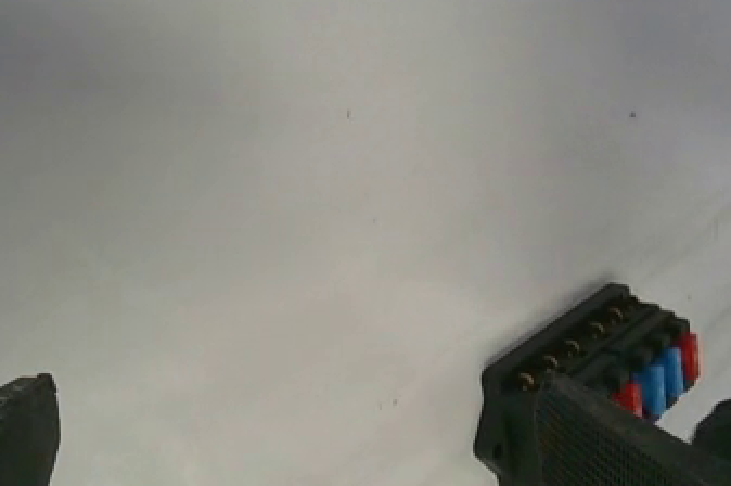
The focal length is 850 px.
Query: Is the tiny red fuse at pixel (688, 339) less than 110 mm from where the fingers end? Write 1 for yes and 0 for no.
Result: 0
